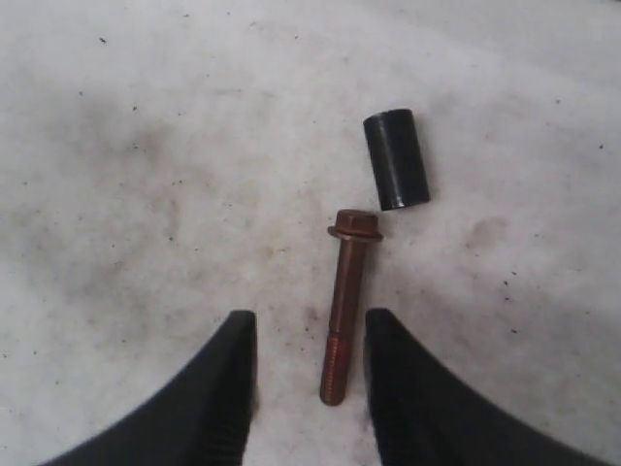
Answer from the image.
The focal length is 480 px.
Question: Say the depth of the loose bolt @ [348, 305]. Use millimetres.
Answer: 174

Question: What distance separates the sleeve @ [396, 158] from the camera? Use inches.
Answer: 6

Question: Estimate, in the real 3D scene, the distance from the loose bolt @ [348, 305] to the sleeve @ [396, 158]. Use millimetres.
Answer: 56

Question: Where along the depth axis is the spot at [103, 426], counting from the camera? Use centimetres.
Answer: 21

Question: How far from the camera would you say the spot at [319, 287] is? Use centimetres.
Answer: 19

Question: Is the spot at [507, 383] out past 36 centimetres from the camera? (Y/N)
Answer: N

